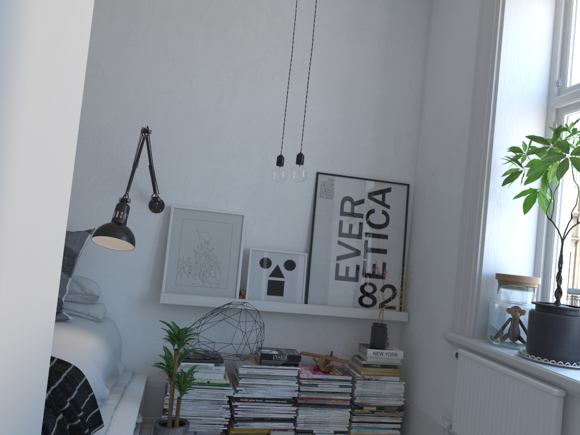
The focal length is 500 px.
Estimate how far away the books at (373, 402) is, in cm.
301.9
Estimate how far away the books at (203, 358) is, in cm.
282.2
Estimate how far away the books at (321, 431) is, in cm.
296.4
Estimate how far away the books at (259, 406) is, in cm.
290.4
